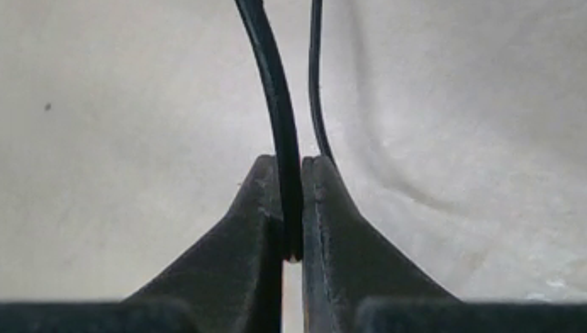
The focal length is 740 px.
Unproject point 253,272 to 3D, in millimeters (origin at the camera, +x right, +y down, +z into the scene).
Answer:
(-5, 12, 88)

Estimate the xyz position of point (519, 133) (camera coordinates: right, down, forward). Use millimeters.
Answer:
(68, -10, 220)

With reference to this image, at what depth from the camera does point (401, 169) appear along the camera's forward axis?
0.243m

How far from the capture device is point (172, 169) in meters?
0.293

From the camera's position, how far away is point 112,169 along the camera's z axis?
30.9 centimetres

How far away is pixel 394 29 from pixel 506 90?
1.60 inches

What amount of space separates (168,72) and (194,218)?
5.8 cm

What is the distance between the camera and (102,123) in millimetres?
307

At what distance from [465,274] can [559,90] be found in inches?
2.60

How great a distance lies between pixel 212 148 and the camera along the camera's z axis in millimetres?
280

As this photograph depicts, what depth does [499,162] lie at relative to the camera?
0.740 ft

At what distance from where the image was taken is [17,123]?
333 millimetres

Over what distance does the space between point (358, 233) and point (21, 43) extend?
264 millimetres

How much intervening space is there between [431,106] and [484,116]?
1.7 centimetres

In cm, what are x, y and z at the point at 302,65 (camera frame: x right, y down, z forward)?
(0.3, -3.5, 25.3)

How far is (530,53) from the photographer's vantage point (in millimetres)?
214

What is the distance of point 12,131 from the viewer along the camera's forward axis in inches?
13.24

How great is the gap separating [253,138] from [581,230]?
0.379ft
